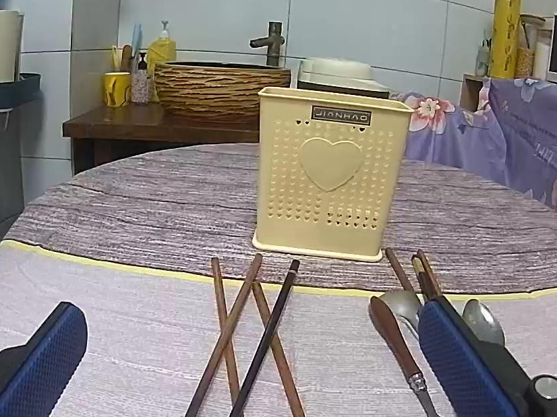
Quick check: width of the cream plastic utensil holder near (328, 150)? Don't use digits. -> Five inches.
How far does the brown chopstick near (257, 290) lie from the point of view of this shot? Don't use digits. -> Thirteen inches.
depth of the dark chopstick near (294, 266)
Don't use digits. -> Fourteen inches.
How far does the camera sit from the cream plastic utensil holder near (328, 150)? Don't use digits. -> Fifteen inches.
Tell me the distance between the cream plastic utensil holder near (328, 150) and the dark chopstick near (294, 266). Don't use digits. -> Four inches.
